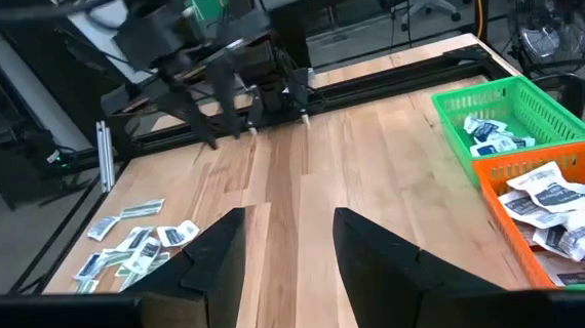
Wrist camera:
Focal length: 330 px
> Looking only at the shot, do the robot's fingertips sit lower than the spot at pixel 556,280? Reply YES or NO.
NO
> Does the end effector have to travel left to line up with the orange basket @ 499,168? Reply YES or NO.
NO
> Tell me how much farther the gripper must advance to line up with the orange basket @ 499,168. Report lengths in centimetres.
22.4
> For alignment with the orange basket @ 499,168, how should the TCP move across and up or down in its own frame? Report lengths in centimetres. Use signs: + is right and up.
[23.6, -7.1]
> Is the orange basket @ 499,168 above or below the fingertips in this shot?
above
